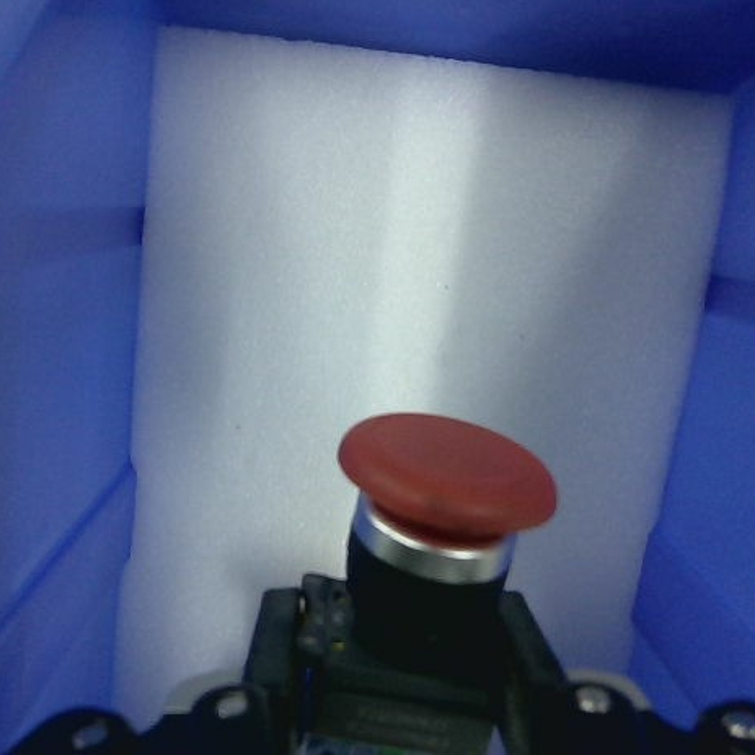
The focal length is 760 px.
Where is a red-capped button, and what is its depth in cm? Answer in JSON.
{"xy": [447, 478], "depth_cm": 13.2}
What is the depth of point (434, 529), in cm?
13.0
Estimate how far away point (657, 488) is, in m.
0.246
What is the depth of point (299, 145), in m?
0.228
